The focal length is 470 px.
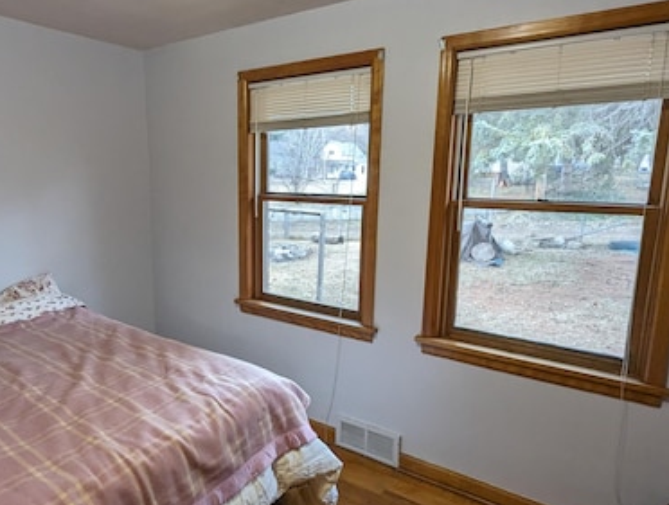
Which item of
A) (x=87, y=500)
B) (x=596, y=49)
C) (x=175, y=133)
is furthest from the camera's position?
(x=175, y=133)

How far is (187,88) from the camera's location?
111 inches

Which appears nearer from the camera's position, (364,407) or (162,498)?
(162,498)

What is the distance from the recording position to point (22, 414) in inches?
54.9

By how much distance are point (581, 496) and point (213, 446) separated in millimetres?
1533

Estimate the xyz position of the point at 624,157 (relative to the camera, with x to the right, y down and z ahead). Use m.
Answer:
(1.05, -0.35, 1.89)

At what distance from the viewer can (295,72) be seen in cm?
243

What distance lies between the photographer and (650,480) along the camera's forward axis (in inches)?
75.0

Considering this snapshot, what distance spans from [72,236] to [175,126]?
95cm

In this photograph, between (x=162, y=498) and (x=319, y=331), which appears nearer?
(x=162, y=498)

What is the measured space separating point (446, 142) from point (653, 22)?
29.6 inches

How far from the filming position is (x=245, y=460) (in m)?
1.59

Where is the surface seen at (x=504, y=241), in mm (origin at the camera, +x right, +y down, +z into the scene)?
(715, -44, 2147)

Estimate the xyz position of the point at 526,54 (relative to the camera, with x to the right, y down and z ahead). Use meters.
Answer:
(0.72, -0.77, 1.94)

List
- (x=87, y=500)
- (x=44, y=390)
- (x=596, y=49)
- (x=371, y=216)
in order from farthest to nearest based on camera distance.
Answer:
(x=371, y=216)
(x=596, y=49)
(x=44, y=390)
(x=87, y=500)

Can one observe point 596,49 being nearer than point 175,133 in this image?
Yes

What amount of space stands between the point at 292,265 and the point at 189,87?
1.28m

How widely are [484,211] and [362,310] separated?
746 mm

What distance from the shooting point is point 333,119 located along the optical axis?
2.38 metres

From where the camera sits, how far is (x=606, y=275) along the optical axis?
1.97 metres

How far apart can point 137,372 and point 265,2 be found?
179 cm

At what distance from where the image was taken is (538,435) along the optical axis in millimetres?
2076

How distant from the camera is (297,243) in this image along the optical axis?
8.86 ft
